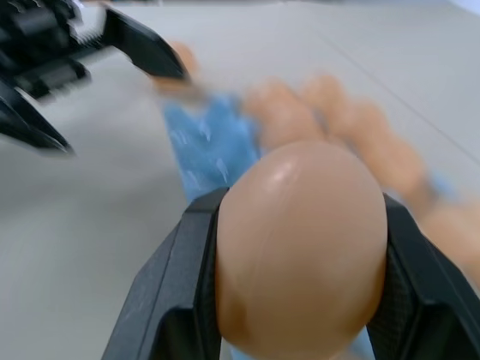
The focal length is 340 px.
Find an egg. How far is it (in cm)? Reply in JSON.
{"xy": [300, 265], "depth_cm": 6.0}
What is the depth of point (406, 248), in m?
0.065
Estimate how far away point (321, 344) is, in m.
0.064
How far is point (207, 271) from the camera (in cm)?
6.2
